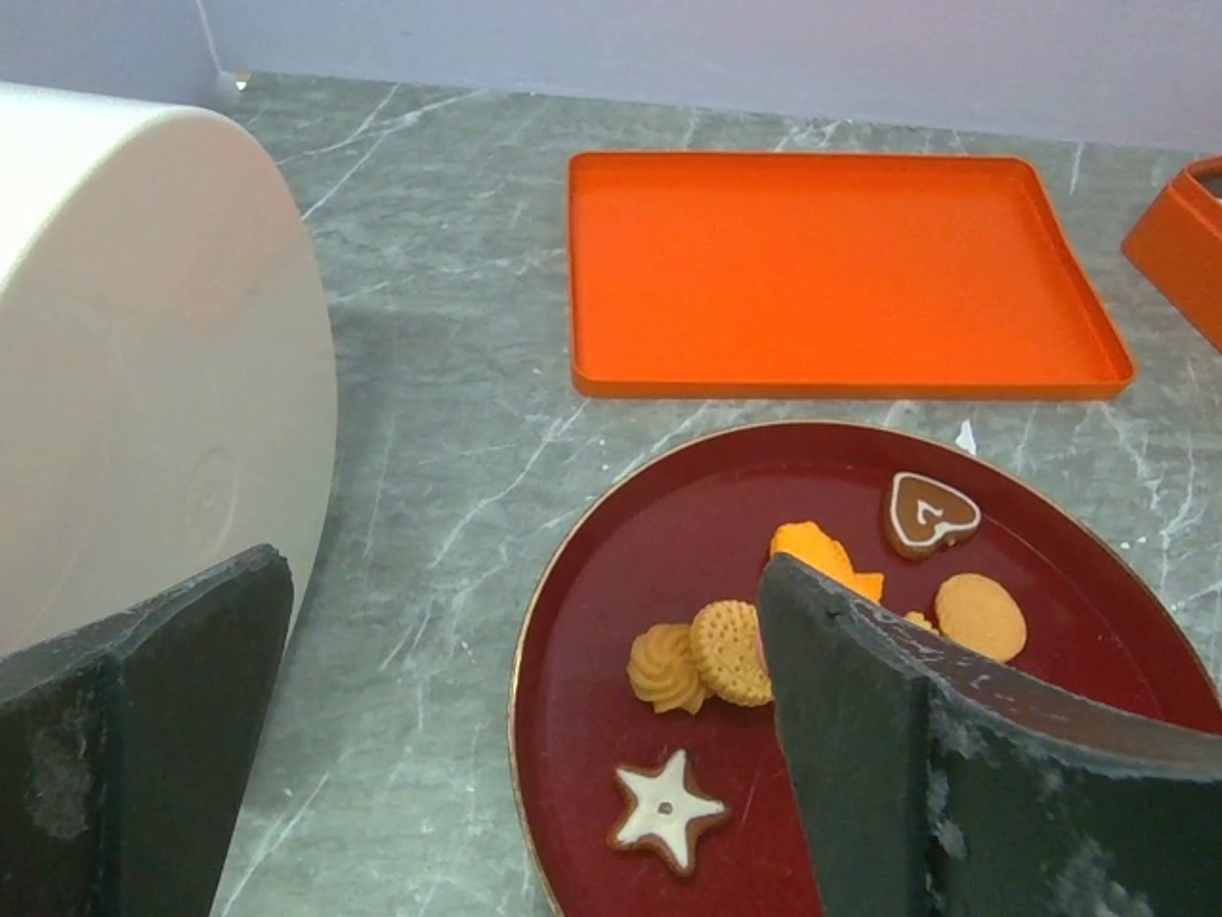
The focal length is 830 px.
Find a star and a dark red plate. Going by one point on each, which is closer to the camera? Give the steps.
Star: at (673, 812), depth ≈ 33.0 cm
Dark red plate: at (661, 553), depth ≈ 40.7 cm
Compare the depths: 33.0 < 40.7
Answer: star
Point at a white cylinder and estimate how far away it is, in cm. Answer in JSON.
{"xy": [42, 390], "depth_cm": 18.3}
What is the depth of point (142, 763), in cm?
9.6
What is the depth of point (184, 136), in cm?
22.5
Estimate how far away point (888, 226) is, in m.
0.544
